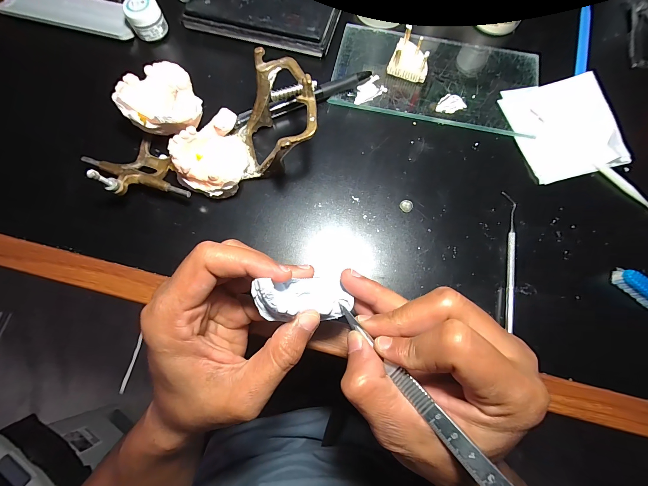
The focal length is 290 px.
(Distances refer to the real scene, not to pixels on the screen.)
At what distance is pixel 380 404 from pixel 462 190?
19.5 cm

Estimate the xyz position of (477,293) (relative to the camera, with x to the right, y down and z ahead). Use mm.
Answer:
(123, 40, 231)

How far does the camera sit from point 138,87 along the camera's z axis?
0.234 metres

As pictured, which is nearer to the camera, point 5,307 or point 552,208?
point 552,208

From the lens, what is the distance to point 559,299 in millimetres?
228

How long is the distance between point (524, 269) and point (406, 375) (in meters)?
0.151

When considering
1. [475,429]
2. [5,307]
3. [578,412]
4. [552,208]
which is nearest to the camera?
[475,429]

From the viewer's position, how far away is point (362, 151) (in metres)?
0.267

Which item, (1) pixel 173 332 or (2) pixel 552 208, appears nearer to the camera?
(1) pixel 173 332

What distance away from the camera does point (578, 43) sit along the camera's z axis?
11.81 inches

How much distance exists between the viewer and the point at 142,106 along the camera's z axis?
0.755 ft

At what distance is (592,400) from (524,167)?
190 millimetres

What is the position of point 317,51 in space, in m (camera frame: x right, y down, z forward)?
(-0.006, -0.191, 0.286)

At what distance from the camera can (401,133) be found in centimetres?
27.2

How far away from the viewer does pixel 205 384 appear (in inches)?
6.18

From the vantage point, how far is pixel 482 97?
278mm

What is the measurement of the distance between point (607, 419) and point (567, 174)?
0.194 meters

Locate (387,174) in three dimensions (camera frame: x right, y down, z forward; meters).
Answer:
(0.058, -0.062, 0.260)

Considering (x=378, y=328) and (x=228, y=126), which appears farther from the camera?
(x=228, y=126)

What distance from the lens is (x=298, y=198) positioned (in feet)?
0.835

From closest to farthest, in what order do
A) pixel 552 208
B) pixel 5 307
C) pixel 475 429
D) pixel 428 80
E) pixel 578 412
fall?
pixel 475 429 < pixel 578 412 < pixel 552 208 < pixel 428 80 < pixel 5 307

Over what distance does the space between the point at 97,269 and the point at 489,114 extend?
374 millimetres

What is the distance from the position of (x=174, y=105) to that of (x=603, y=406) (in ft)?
1.288
